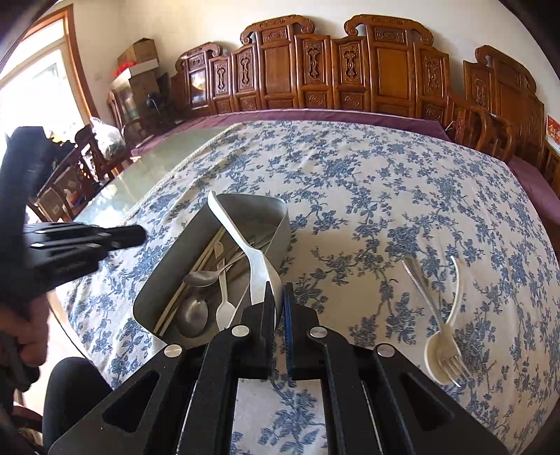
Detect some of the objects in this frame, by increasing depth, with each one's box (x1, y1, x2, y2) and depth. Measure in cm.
silver metal spoon: [175, 294, 208, 338]; 22.9 cm
silver metal spoon: [183, 253, 246, 287]; 24.2 cm
gray metal tray: [133, 194, 291, 348]; 31.4 cm

